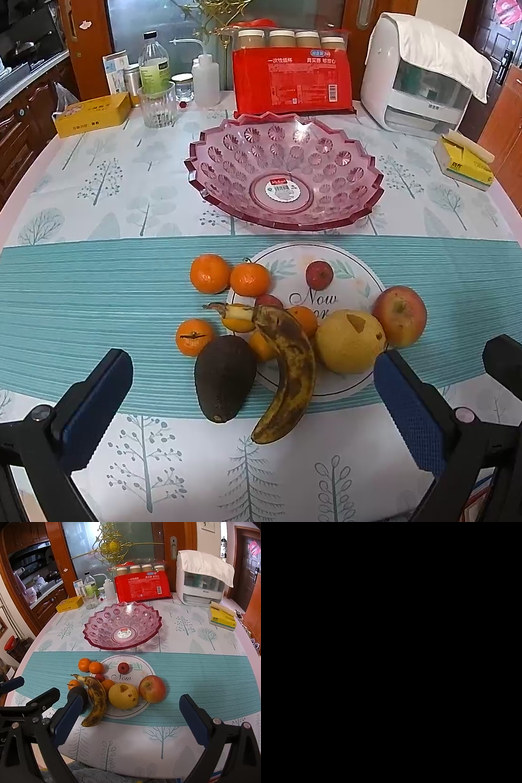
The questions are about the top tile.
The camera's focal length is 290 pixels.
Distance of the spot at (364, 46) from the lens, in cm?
57.2 cm.
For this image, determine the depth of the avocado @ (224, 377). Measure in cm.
23.4 cm.
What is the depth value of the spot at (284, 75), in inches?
20.2 in.
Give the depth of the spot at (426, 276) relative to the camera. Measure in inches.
14.6 in.
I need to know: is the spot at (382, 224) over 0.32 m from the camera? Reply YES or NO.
YES.
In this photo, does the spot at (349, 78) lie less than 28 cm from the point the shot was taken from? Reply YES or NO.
NO.
